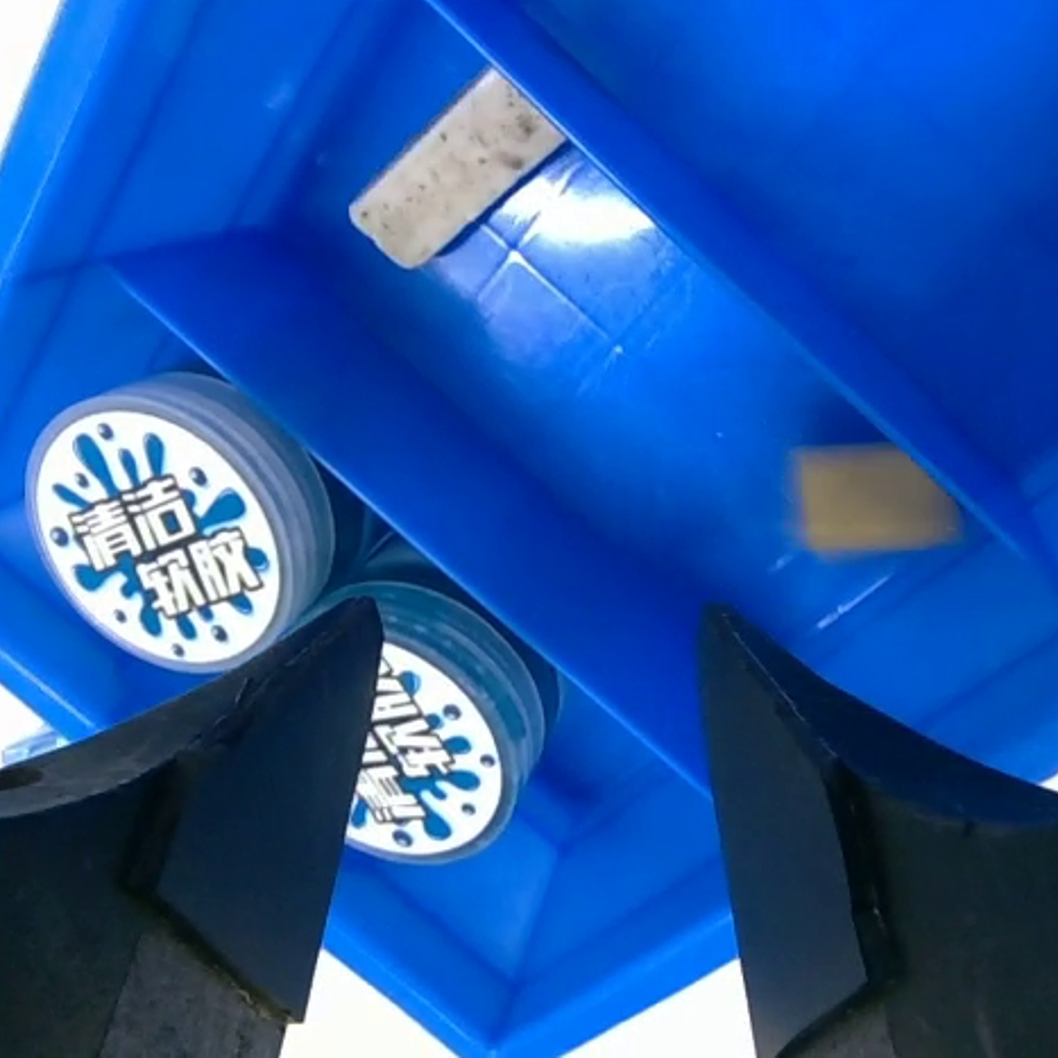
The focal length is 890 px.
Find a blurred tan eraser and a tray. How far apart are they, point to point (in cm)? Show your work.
Blurred tan eraser: pixel (871, 499), depth: about 20.0 cm
Tray: pixel (843, 175), depth: about 18.8 cm
Difference in the image plane: about 6.9 cm
Depth difference = 20.0 - 18.8 = 1.2 cm
Distance = sqrt(difference in the image plane^2 + depth difference^2) = sqrt(6.9^2 + 1.2^2) = 7.0 cm
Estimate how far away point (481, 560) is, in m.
0.193
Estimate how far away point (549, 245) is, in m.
0.211
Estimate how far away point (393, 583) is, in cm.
19.2
